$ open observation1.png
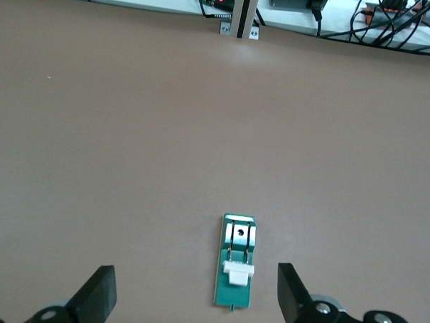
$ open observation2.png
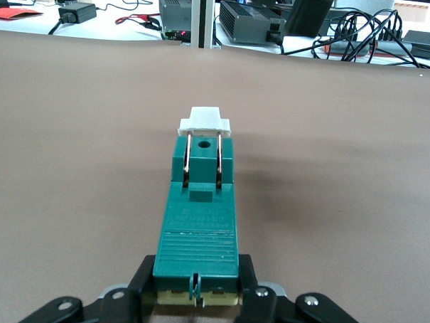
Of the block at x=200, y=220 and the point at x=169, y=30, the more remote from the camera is the point at x=169, y=30.
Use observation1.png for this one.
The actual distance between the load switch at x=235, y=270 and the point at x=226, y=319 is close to 7.9 centimetres.
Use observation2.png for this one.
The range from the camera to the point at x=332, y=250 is 18.4 centimetres.
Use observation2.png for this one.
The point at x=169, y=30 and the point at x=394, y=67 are 48.5 centimetres apart.
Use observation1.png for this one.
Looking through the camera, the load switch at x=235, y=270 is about 33.3 centimetres away.
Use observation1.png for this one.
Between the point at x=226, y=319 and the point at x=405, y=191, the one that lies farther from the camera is the point at x=405, y=191.
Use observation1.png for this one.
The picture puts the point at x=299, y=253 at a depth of 39.8 centimetres.
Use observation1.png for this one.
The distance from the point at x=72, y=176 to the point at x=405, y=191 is 53.4 centimetres.
